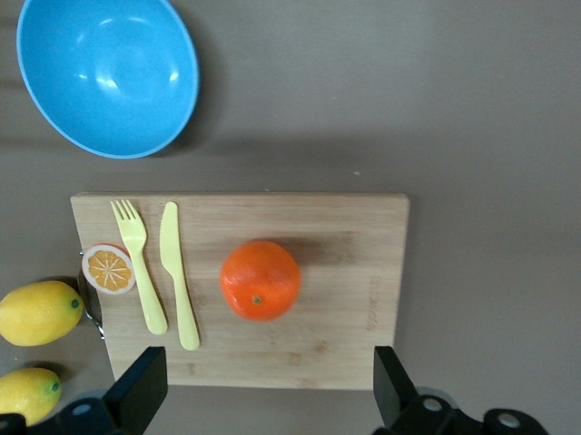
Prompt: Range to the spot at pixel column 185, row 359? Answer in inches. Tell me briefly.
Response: 16.0 inches or so.

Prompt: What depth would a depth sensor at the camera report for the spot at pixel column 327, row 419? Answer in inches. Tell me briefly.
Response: It's roughly 17.7 inches from the lens.

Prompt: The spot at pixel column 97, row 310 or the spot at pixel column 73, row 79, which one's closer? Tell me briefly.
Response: Looks like the spot at pixel column 73, row 79.

